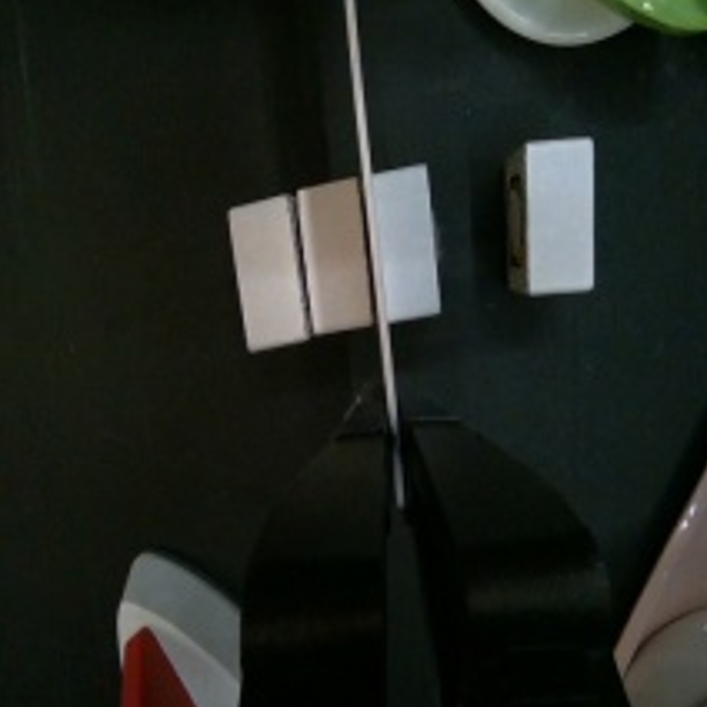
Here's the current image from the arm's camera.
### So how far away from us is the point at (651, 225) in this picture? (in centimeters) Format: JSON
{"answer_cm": 19.6}

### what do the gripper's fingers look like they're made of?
probably black plastic

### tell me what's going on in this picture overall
a black two-fingered gripper is pinching a thin, light stick that stretches up over a row of three small blocks. another pale block sits by itself off to the right, all on a dark surface. bits of other objects poke in at the edges, including something red and white, something pinkish and something green.

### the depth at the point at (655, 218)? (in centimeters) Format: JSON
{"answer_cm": 19.6}

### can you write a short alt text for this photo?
a black gripper holds a thin pale stick above small blocks on a dark surface.

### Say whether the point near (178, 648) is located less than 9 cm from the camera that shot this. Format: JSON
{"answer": false}

